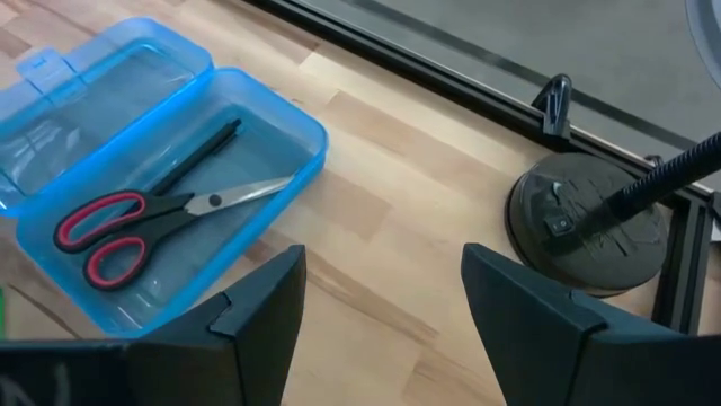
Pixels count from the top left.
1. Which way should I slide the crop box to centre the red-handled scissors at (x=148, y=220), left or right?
Left
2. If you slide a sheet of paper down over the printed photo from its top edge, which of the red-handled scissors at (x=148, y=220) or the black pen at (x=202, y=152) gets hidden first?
The black pen
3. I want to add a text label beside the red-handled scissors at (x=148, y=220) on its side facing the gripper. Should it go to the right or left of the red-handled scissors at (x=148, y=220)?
Right
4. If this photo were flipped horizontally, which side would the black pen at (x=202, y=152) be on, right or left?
Right
